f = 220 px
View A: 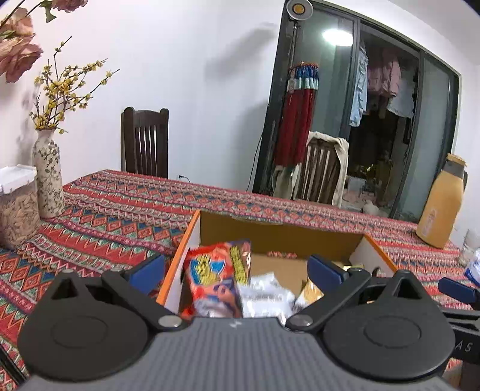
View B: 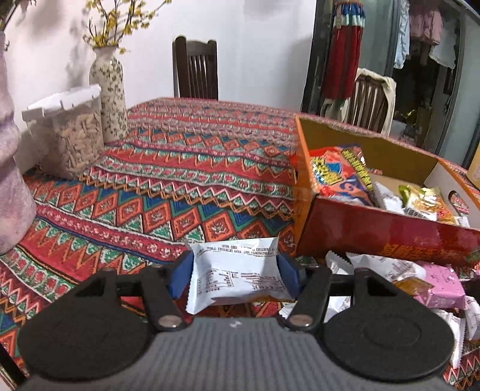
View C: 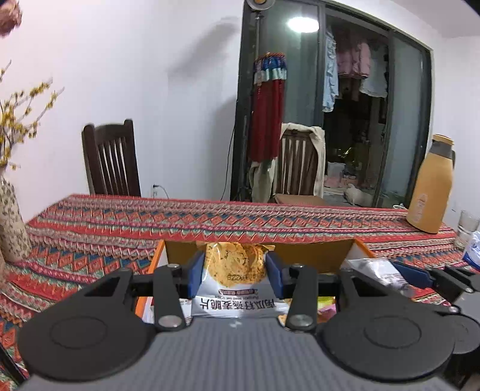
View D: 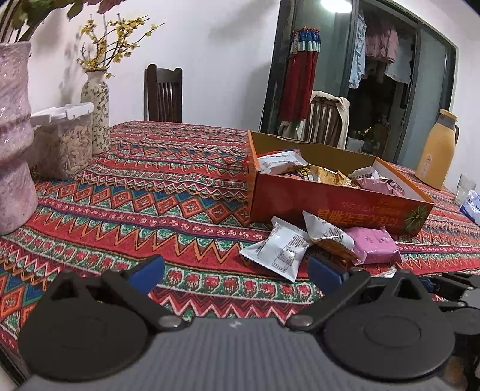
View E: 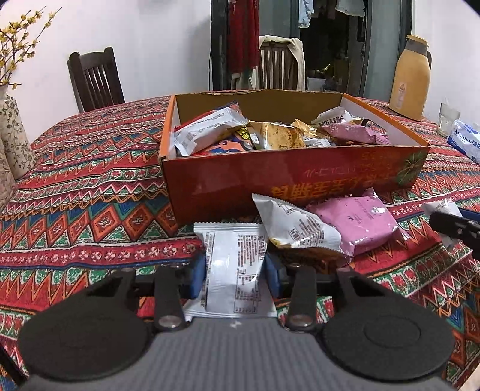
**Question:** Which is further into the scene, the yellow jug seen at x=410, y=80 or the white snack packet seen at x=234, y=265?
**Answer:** The yellow jug, I'd say.

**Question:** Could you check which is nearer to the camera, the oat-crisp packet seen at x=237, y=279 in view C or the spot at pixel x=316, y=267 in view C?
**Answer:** The oat-crisp packet seen at x=237, y=279 in view C sits closer.

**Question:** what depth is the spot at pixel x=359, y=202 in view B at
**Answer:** 204 mm.

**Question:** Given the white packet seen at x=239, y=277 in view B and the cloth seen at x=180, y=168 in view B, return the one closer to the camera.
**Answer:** The white packet, it seems.

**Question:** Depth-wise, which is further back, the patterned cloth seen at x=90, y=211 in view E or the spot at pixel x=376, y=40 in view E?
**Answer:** Probably the spot at pixel x=376, y=40 in view E.

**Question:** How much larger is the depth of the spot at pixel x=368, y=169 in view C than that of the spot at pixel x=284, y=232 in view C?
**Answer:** 2876 mm more distance.

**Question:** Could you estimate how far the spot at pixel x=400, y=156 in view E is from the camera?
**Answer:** Roughly 204 mm.

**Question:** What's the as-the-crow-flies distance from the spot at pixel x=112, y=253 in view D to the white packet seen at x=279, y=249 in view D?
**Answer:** 176 mm or so.

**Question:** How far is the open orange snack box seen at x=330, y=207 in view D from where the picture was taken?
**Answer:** Somewhere near 277 mm.

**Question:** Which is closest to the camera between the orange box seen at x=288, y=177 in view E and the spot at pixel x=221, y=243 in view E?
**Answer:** The spot at pixel x=221, y=243 in view E is closer to the camera.

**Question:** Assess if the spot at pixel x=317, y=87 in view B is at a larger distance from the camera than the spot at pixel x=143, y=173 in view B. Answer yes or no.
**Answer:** yes

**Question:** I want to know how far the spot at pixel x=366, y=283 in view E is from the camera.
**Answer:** Depth: 79 mm.

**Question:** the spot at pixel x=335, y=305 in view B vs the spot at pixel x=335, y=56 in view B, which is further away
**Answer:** The more distant is the spot at pixel x=335, y=56 in view B.

